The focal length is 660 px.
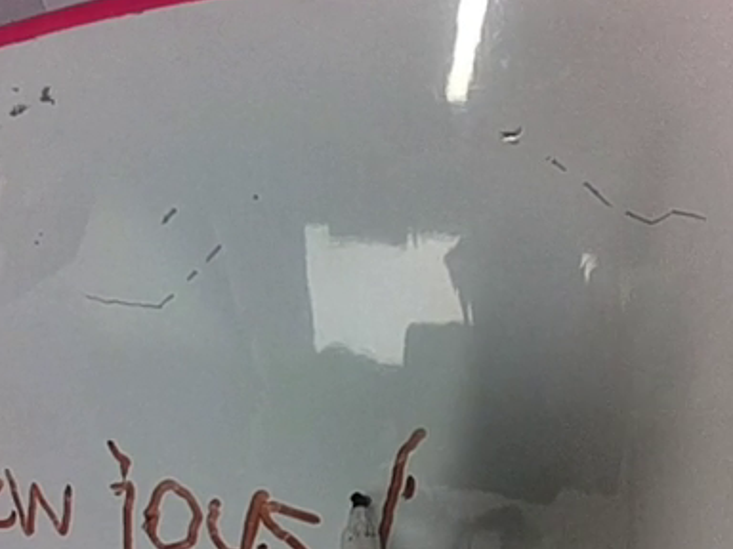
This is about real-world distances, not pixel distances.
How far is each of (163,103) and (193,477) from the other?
89 mm

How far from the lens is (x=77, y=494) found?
0.530 feet

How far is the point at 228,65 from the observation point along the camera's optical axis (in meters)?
0.137

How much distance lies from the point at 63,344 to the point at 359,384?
78 millimetres

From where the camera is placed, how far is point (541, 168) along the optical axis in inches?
4.95

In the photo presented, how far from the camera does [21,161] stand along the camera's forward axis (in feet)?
0.500

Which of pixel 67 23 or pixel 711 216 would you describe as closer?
pixel 711 216

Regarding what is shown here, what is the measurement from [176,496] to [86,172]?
83mm

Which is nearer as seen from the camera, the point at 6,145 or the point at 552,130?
the point at 552,130

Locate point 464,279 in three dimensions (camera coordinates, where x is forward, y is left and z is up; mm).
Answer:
(132, -20, -1)

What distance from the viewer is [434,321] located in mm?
135

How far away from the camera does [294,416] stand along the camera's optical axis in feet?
0.473

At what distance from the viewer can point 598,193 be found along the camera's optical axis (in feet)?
0.406

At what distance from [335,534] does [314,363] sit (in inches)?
1.65

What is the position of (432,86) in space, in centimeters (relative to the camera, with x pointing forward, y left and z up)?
(12.8, -1.3, 3.8)

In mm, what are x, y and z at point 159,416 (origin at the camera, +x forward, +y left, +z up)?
(152, 51, -34)

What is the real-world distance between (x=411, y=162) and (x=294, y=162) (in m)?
0.024

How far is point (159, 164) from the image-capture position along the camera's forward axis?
0.144 metres

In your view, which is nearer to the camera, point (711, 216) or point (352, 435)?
point (711, 216)

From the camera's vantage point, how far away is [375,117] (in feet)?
0.433

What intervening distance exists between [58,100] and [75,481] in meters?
0.101
